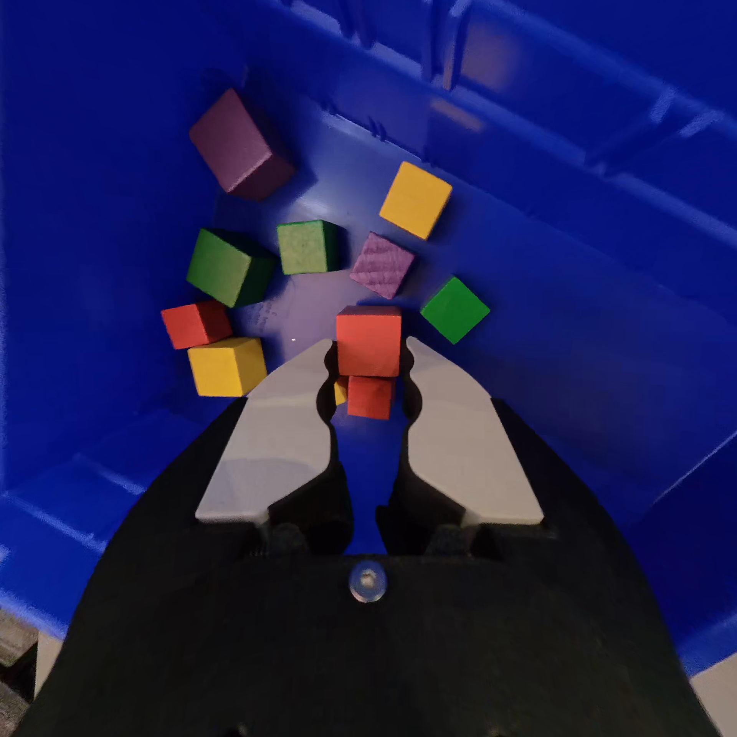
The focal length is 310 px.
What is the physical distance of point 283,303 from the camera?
0.159 meters

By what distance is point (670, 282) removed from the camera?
4.69 inches

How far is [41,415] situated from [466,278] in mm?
189

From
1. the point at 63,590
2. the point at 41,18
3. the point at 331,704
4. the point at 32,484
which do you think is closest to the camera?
the point at 331,704

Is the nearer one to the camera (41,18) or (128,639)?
(128,639)

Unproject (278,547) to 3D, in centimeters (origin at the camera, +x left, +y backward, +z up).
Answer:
(1.6, -5.6, -3.3)

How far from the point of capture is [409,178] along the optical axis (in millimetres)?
112

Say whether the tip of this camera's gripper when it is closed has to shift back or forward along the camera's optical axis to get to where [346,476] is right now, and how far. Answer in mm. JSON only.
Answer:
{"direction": "forward", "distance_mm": 45}

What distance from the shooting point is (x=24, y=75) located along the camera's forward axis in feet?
0.251

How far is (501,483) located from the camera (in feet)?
0.223

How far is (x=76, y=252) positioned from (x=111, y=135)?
0.132 ft

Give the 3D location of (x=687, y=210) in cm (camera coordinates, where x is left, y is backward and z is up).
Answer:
(-8.0, -7.8, 4.0)

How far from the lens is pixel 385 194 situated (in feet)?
0.438

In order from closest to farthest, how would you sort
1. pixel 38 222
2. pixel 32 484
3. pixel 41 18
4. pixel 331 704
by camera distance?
pixel 331 704, pixel 41 18, pixel 38 222, pixel 32 484

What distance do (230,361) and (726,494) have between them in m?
0.226

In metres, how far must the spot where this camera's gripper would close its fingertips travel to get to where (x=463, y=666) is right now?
0.114

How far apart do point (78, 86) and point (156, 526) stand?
0.118 m

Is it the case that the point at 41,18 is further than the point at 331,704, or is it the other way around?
the point at 41,18

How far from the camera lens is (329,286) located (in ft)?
0.497

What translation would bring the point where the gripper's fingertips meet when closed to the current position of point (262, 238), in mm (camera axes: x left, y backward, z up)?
(52, -7, 52)

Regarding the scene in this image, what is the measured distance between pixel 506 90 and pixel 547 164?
0.086 ft

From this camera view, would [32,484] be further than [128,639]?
Yes

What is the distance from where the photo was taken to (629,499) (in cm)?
15.8

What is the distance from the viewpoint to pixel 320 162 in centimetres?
13.4

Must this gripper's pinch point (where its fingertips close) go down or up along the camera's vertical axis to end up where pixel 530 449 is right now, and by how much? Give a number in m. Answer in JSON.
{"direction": "down", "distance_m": 0.030}

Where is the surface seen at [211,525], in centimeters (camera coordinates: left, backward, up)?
(3.1, -6.1, -3.1)
